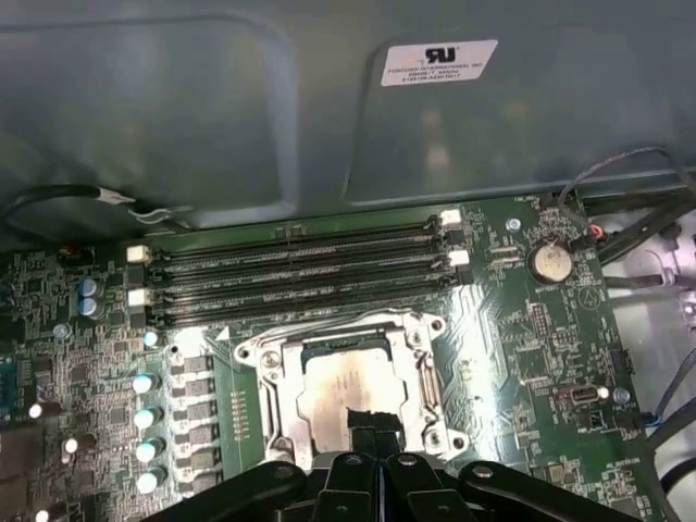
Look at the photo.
### For this photo, is the spot at (334, 209) or the spot at (539, 145) closer to the camera? Answer in a sentence.
Out of the spot at (334, 209) and the spot at (539, 145), closest to the camera is the spot at (539, 145).

### Find a socket and give the pixel.
(350, 394)

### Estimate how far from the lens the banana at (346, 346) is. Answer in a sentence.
This image doesn't seem to have a banana in it.

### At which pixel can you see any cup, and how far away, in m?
This photo doesn't show any cup.

